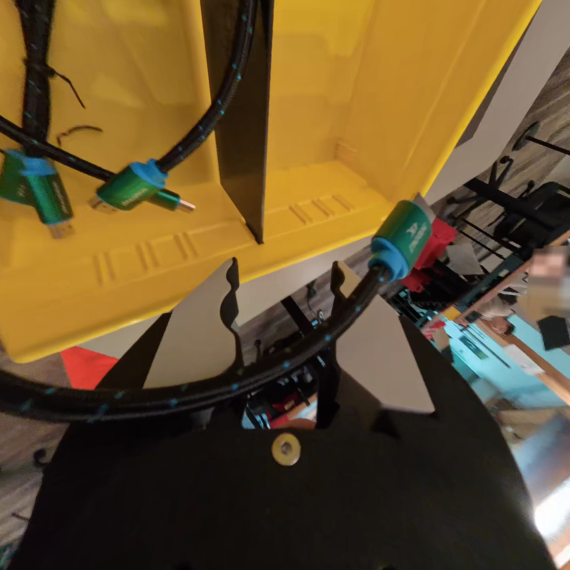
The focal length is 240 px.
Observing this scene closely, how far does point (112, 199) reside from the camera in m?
0.12

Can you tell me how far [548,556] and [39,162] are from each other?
0.22 metres

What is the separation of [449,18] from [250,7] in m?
0.14

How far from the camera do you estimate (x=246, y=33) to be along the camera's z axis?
0.09 m

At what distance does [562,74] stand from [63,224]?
10.224 ft

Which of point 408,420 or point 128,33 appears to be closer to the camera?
point 408,420

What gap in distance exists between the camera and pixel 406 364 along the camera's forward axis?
73mm

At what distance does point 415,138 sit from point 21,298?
27.3cm

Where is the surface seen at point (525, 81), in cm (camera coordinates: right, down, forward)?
(35.3, -29.9, 35.1)

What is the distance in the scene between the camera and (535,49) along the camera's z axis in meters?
0.31

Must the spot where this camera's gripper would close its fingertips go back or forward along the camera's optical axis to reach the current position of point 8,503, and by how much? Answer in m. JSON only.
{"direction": "forward", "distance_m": 1.657}

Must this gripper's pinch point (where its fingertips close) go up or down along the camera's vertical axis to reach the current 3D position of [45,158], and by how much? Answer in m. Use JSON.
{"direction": "up", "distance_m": 0.051}

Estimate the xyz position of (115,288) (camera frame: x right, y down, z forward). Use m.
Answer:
(-0.096, 0.002, 0.135)

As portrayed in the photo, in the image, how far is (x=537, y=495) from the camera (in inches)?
113.26

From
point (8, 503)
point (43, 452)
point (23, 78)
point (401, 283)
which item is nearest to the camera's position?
point (23, 78)

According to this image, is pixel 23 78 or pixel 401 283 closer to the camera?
pixel 23 78

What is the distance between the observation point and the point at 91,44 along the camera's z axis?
11.9 cm

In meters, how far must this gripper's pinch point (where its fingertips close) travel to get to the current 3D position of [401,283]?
3.87

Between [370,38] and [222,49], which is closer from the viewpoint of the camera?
[222,49]

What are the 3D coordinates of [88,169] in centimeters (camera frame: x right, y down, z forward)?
(-10.0, -5.9, 12.2)

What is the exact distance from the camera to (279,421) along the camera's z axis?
75.15 inches

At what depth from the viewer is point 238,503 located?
0.04m

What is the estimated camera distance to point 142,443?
54 millimetres

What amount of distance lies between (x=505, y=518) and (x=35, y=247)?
218mm

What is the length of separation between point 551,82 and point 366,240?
2674mm

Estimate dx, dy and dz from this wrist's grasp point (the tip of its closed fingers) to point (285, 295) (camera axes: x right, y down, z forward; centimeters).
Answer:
(0.0, 3.3, 26.9)

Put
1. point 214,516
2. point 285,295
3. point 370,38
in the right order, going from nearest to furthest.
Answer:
point 214,516 → point 370,38 → point 285,295
